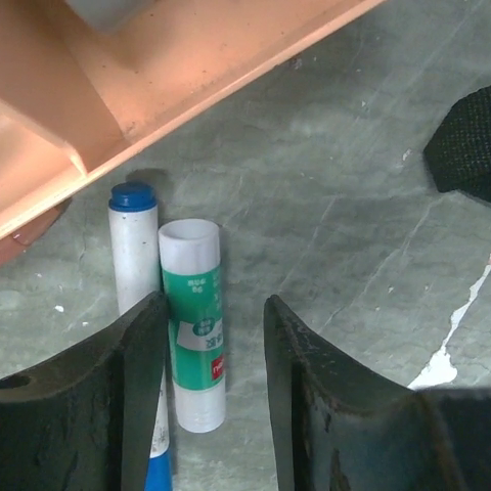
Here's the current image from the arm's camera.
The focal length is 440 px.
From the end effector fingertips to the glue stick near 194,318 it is 9 millimetres.
